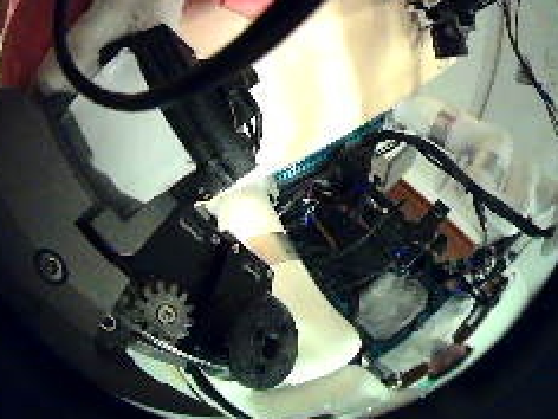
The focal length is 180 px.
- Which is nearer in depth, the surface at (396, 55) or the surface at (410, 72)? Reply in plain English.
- Between the surface at (396, 55) and the surface at (410, 72), the one more in the foreground is the surface at (396, 55).
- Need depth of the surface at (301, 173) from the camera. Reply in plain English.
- The distance between the lens and the surface at (301, 173) is 395 millimeters.
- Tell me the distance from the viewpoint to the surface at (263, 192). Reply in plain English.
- The distance between the lens and the surface at (263, 192) is 304 millimeters.
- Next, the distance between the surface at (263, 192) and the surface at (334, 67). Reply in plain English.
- The surface at (263, 192) and the surface at (334, 67) are 219 millimeters apart.
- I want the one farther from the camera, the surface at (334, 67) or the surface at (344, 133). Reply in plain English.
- Comparing the surface at (344, 133) and the surface at (334, 67), the more distant object is the surface at (344, 133).
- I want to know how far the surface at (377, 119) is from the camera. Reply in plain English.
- The distance between the lens and the surface at (377, 119) is 364 millimeters.
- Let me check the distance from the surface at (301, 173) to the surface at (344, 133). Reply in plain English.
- distance from the surface at (301, 173) to the surface at (344, 133) is roughly 139 millimeters
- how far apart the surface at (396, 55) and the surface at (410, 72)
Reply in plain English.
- The actual distance between the surface at (396, 55) and the surface at (410, 72) is close to 84 millimeters.
